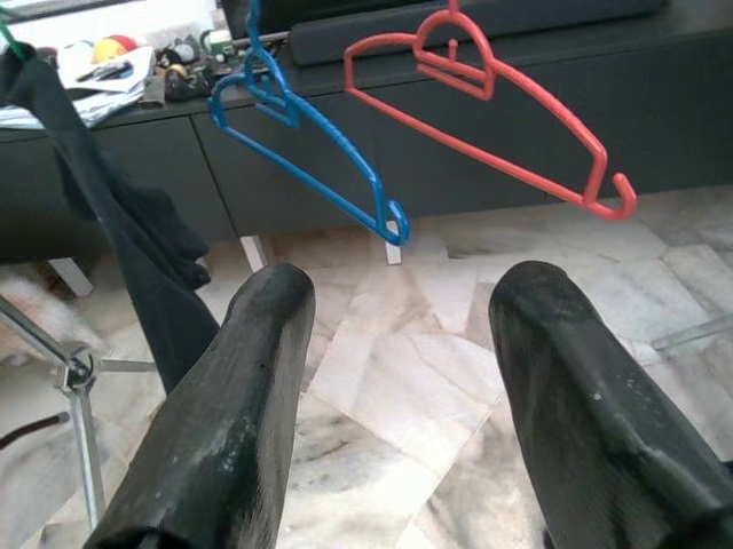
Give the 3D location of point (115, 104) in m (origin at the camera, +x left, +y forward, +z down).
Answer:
(0.488, 0.867, -0.327)

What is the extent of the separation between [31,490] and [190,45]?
1009 millimetres

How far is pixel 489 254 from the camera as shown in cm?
117.1

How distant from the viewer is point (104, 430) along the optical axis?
938 millimetres

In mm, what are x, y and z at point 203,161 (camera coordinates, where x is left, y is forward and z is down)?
(334, 913, -227)

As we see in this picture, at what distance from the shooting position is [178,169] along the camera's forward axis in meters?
0.925

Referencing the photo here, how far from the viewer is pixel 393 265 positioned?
119.7cm

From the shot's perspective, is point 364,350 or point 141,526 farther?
point 364,350

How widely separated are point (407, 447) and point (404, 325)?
11.45 inches

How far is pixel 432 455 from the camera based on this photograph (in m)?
0.815

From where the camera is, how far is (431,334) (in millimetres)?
1011

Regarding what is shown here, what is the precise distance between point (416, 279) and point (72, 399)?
0.748 m

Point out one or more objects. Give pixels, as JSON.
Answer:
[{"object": "blue hanger", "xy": [304, 142]}, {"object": "red hanger", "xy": [493, 127]}]

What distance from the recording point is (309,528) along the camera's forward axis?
0.756m

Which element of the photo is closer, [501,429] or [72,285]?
[501,429]

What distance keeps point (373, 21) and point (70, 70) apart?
0.719 metres

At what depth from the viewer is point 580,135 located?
0.890ft

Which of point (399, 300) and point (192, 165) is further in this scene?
point (399, 300)
